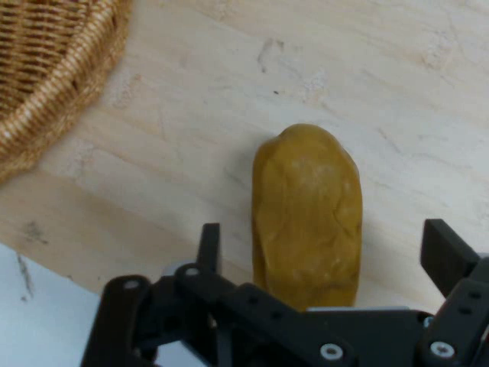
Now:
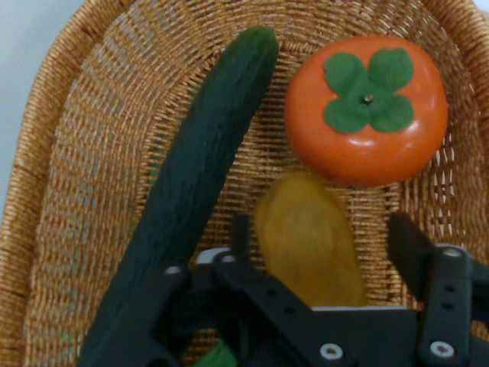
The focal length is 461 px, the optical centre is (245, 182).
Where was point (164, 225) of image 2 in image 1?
out of view
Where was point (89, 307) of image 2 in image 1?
out of view
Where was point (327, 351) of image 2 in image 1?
on the gripper
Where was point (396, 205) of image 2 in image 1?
out of view
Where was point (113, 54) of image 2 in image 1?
out of view
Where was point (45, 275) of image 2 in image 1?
out of view
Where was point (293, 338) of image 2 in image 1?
on the gripper
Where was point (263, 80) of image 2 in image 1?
out of view
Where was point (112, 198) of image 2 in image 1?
out of view
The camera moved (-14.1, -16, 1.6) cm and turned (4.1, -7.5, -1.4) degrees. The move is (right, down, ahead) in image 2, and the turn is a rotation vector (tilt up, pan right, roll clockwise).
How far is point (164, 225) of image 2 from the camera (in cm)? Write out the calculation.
In image 1: out of view, so can't triangulate
Depth ≈ 25.7 cm
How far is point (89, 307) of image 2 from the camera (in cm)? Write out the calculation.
In image 1: out of view, so can't triangulate
Depth ≈ 28.8 cm
